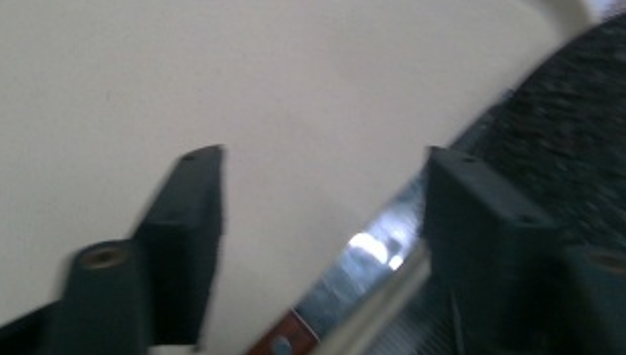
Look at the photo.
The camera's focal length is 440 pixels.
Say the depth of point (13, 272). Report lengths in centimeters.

Depth: 15.6 centimeters.

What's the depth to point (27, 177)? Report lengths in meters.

Around 0.170 meters.

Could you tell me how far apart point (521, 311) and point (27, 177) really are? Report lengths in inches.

It comes to 7.0 inches.

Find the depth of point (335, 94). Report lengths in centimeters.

Roughly 16.9 centimeters.

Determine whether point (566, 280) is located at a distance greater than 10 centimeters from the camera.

No.

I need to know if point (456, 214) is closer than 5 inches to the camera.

Yes.

